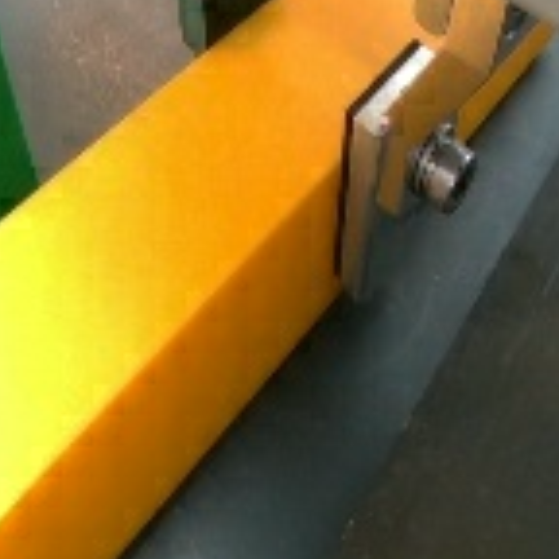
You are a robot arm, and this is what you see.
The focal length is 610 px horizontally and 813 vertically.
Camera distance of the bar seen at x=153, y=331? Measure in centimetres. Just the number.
9.7
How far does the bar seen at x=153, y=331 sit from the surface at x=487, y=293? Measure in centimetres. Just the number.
8.5
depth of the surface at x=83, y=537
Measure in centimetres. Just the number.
10.1
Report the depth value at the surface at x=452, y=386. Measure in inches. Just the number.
5.1
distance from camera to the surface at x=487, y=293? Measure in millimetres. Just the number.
145
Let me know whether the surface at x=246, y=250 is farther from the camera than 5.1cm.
Yes
